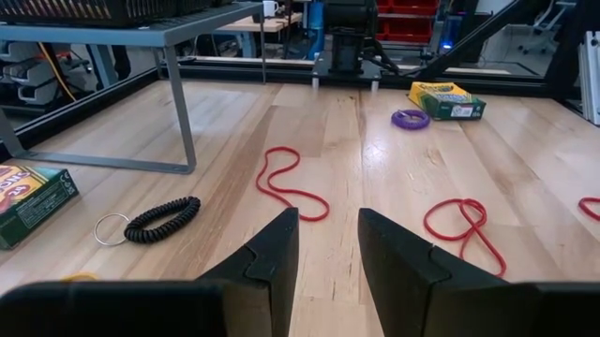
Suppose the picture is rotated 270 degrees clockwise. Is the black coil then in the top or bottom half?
Bottom
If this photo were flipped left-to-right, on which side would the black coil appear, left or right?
Right
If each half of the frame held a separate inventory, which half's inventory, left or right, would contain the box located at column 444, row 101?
Right
